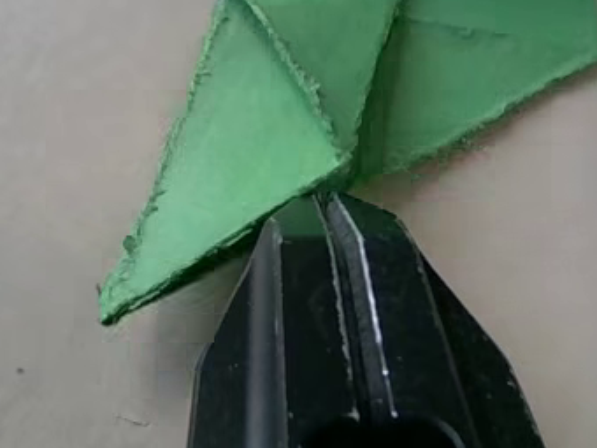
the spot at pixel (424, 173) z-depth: 11.1 cm
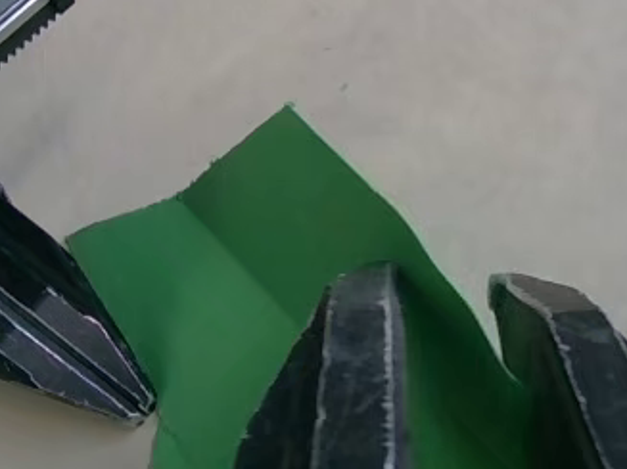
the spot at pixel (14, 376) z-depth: 15.4 cm
